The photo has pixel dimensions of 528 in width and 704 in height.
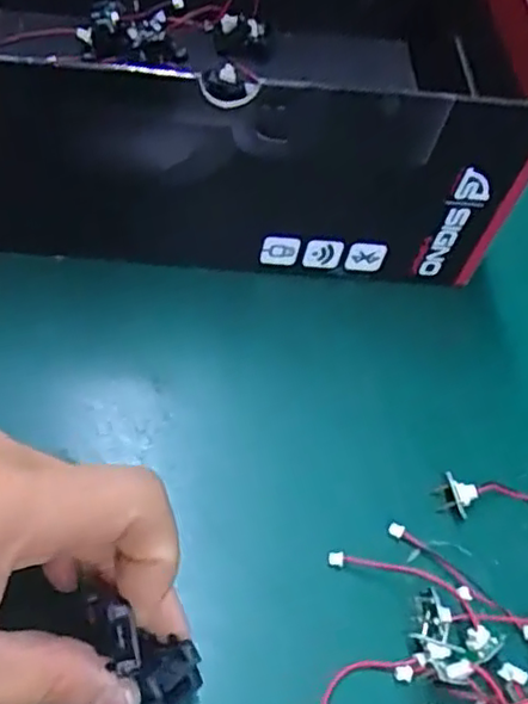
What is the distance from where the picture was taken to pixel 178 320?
32.6 centimetres

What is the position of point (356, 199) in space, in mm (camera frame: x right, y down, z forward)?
(35, -59, 303)

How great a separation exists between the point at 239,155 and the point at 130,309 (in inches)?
3.42

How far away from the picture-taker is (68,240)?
1.011 feet

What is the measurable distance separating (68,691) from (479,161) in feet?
0.768

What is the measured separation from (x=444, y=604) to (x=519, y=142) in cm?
16.7

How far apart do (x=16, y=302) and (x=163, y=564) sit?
0.633ft

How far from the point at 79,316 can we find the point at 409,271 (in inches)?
5.85

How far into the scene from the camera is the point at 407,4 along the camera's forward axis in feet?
1.419

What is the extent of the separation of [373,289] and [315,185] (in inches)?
2.35

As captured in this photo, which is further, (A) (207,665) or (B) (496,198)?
(B) (496,198)

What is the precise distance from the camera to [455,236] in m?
0.322

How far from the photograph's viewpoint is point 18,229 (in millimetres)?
302

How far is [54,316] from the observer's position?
334 millimetres

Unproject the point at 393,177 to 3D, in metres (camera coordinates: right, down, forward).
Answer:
(0.047, -0.065, 0.295)

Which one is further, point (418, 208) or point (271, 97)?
point (418, 208)

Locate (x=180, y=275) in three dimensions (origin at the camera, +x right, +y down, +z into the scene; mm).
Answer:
(-38, -33, 324)

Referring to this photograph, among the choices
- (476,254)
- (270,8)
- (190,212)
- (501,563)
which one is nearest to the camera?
(501,563)

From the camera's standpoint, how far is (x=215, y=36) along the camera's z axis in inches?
16.87

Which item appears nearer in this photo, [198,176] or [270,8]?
[198,176]

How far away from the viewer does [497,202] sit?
0.308 metres

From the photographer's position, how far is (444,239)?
32.2cm

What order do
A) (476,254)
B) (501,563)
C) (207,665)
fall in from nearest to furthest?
(207,665) → (501,563) → (476,254)
